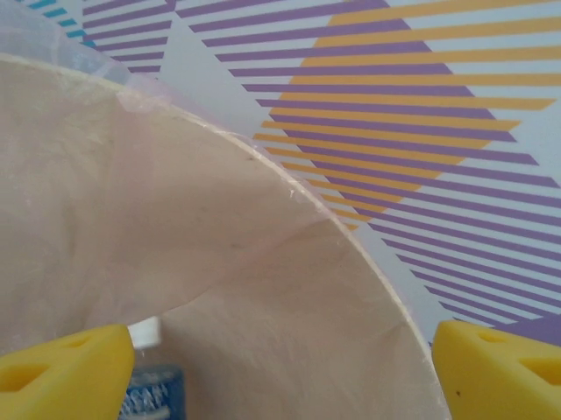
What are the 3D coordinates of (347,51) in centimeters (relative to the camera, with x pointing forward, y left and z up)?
(16.1, -3.3, 7.5)

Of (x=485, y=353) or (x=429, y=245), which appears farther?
(x=429, y=245)

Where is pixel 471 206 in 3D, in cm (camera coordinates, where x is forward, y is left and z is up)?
(16.4, -9.3, 0.2)

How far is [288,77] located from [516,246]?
14.2 centimetres

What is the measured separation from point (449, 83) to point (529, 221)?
0.072 metres

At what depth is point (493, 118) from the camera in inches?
5.49

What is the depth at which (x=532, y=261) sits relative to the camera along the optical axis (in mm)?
160

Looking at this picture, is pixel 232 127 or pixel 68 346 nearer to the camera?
pixel 68 346

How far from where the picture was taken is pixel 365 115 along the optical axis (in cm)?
17.2

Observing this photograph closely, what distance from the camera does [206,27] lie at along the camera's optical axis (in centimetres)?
20.4

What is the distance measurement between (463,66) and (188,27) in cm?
16.0

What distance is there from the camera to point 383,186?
18.8cm

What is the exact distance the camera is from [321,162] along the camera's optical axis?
0.204 meters

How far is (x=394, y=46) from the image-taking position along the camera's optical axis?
0.148m

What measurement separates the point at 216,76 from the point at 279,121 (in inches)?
2.05

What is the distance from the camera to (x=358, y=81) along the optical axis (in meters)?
0.166

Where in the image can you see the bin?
(219, 262)
